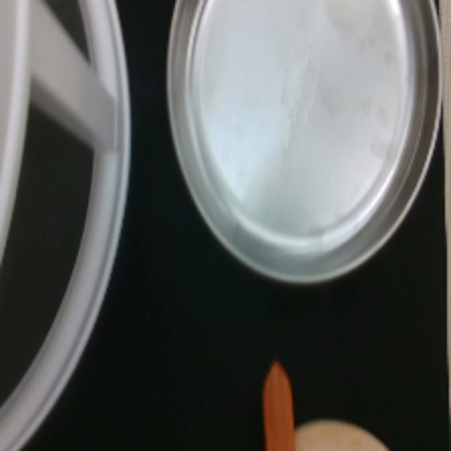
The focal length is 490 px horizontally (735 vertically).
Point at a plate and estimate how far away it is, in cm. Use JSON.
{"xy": [309, 135], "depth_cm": 31.2}
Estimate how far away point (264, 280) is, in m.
0.31
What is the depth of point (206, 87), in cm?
31.3
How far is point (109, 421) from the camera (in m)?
0.31
